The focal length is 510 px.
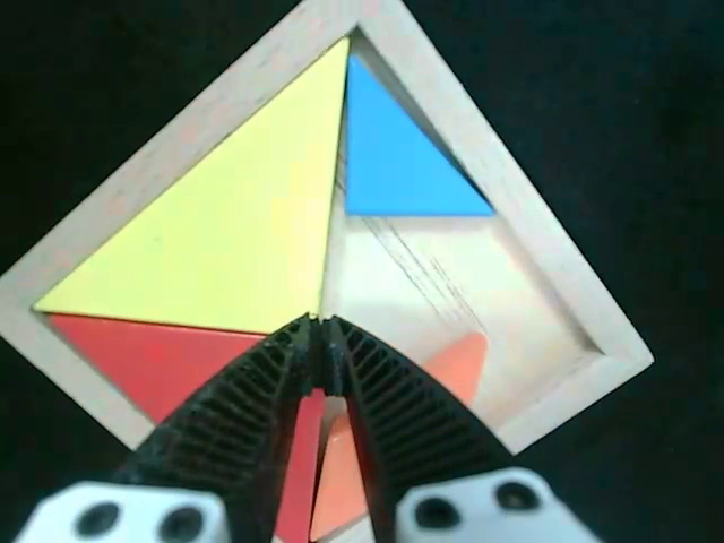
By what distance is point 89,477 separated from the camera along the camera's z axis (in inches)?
5.83

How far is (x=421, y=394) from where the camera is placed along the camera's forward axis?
10.1cm

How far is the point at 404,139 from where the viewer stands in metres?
0.122

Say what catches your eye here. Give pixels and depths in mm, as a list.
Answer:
- yellow triangle (226, 226): 127 mm
- small blue triangle (396, 157): 123 mm
- red triangle (148, 362): 135 mm

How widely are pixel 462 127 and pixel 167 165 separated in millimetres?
71

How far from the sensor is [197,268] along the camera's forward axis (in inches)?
5.09

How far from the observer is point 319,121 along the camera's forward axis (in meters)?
0.122

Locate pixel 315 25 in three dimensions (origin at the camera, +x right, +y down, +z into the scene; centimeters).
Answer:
(-0.9, -5.4, 11.8)

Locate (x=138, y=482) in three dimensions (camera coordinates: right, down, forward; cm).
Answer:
(-3.3, 3.4, 7.9)

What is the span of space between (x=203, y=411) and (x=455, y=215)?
0.073m

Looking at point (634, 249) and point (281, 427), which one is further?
point (634, 249)

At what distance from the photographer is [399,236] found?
13.2 cm

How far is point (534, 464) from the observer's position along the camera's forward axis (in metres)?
0.152

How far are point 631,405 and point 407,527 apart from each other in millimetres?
105

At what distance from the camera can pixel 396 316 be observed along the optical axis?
13.8 centimetres

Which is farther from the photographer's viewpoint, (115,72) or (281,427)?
(115,72)

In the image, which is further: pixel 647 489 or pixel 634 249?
pixel 647 489

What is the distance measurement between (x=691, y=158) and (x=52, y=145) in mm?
159
